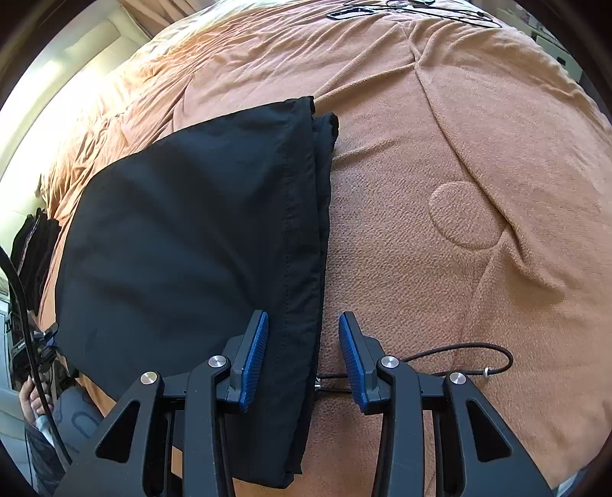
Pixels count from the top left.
Q1. Depth of the spot at (278, 198) from the viewer?
A1. 0.144 m

Q2. The black pants at (199, 229) is how far from the orange blanket at (440, 172)?
A2. 0.171 m

Q3. Quick one: depth of the black pants at (199, 229)?
A3. 0.161 m

Q4. How far is the spot at (340, 52) from the spot at (292, 270)?
A4. 0.242 m

Q5. camera to the orange blanket at (440, 172) distance pls
A5. 0.138 m

Q6. Say which is nearer to the lens: the spot at (292, 270) or the spot at (340, 52).
A6. The spot at (292, 270)

Q7. Let me know the depth of the spot at (292, 112).
A7. 0.168 m

